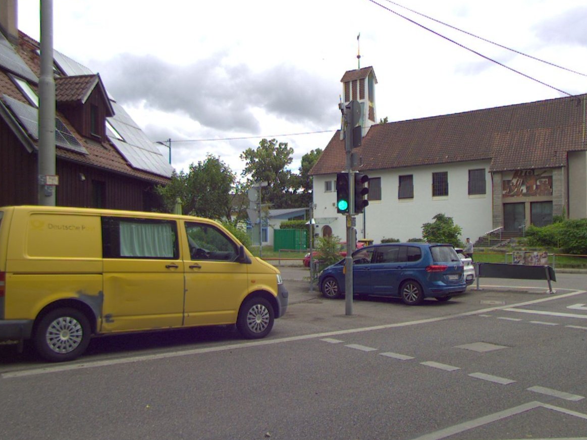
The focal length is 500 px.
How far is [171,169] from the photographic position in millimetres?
18280

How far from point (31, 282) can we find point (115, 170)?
11.6 meters

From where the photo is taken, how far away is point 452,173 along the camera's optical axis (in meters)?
46.4

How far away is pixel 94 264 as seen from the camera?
6.48 m

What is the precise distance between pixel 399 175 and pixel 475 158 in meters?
7.16

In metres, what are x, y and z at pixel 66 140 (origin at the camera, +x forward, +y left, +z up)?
(17.45, 8.06, 2.73)

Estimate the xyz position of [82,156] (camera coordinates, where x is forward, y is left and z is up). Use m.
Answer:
(14.77, 6.37, 1.82)

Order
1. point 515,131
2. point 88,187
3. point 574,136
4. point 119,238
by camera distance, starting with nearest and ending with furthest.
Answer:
point 119,238, point 88,187, point 574,136, point 515,131

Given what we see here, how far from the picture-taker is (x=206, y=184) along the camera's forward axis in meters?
17.9

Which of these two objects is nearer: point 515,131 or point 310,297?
point 310,297

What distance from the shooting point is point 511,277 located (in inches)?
782

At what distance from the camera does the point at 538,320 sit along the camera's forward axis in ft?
31.7

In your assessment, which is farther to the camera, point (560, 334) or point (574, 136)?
point (574, 136)

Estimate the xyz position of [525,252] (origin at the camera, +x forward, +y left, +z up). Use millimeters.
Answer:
(28006, -12781, -1733)

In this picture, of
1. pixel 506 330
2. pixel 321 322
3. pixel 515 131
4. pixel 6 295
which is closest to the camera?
pixel 6 295

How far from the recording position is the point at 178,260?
23.8 ft

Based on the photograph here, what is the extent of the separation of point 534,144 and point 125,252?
1681 inches

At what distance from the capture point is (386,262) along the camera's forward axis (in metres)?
13.5

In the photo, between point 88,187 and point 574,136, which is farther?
point 574,136

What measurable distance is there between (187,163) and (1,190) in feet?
25.4

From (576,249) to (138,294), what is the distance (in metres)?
32.5

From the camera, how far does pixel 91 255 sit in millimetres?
6487

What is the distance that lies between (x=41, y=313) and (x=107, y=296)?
2.68 ft
